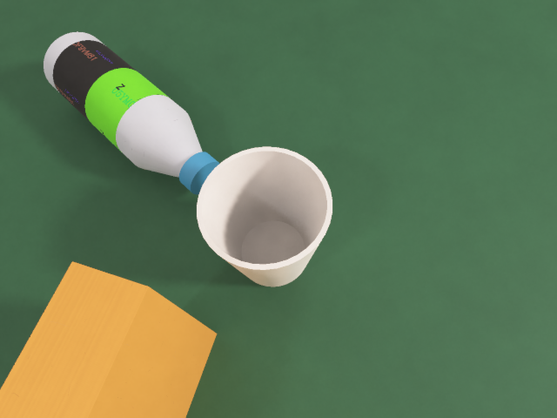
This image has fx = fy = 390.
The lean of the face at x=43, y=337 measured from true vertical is 90°.
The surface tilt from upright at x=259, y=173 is 8°.
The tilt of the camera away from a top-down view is 25°.
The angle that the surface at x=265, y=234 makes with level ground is 0°.
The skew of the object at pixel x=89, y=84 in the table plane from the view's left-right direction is 44°.
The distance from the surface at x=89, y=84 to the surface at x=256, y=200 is 16 cm.
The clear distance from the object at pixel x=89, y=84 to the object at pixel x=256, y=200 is 4 cm.
